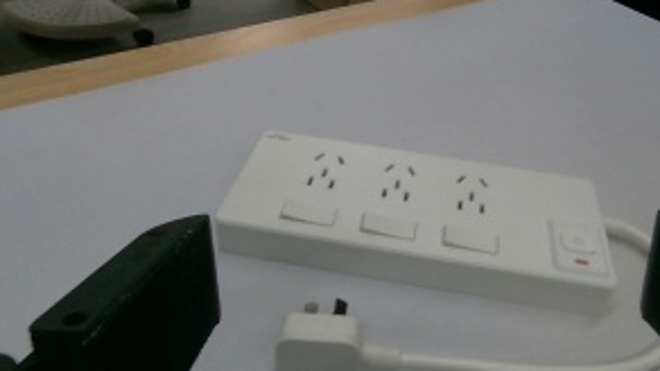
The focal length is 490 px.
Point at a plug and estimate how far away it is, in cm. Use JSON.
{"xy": [319, 344], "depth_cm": 20.2}
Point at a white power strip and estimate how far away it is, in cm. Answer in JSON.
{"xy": [469, 227], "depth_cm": 26.8}
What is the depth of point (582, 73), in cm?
46.0
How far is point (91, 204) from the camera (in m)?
0.29
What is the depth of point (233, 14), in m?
1.83
